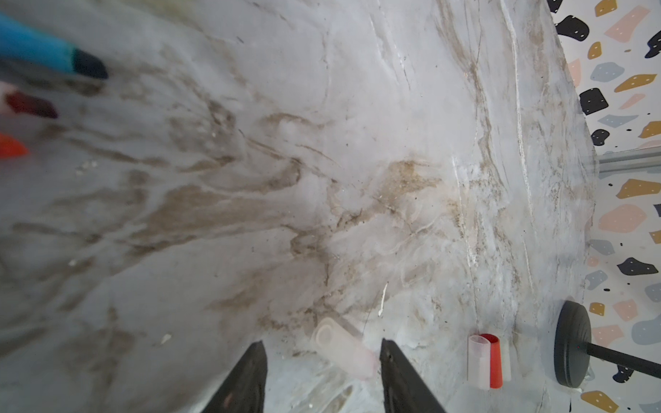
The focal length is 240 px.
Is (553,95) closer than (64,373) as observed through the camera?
No

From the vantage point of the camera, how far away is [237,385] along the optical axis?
70mm

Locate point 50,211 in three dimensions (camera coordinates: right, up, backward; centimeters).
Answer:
(-8.2, -0.1, -6.9)

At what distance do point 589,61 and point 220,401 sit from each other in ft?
1.975

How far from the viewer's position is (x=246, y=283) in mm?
100

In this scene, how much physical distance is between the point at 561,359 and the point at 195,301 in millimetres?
464

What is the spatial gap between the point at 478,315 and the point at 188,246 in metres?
0.234

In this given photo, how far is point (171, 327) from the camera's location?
8.5cm

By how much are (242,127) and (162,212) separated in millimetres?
43

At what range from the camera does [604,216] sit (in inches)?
19.91

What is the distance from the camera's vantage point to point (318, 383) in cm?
11.9

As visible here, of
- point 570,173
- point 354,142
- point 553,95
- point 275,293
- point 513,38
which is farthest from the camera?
point 570,173

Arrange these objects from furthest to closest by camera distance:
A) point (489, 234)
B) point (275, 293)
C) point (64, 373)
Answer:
point (489, 234), point (275, 293), point (64, 373)

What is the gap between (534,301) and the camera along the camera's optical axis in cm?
29.0

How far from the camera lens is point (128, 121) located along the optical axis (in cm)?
8.0

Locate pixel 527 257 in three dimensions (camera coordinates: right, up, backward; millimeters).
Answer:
(223, -54, -278)

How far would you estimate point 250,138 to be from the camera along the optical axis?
0.103 m

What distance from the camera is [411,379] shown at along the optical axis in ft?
0.231

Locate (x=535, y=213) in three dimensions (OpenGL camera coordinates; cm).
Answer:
(24.2, -0.8, -29.1)

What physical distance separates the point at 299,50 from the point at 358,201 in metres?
0.076

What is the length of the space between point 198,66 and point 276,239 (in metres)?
0.070

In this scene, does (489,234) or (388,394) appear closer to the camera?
(388,394)

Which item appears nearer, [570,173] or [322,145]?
[322,145]
